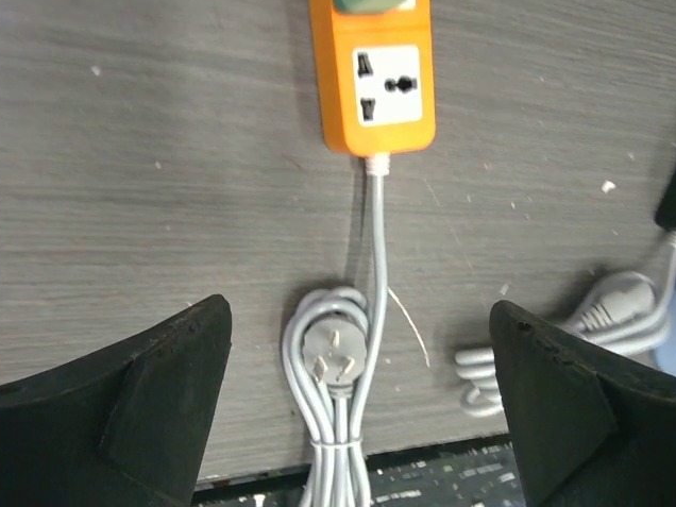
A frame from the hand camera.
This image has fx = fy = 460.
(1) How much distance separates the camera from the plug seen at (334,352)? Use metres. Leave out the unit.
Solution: 0.240
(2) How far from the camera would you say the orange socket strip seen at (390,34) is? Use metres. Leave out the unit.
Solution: 0.209
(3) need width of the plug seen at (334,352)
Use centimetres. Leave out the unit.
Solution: 3.5
